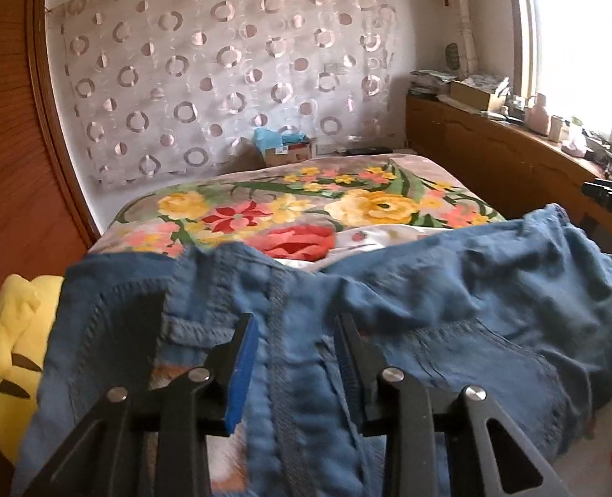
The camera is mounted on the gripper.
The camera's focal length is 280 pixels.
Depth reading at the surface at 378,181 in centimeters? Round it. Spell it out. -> One hundred nine centimetres
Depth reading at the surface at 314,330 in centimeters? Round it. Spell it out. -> Nineteen centimetres
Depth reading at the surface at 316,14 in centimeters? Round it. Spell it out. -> One hundred thirty-one centimetres
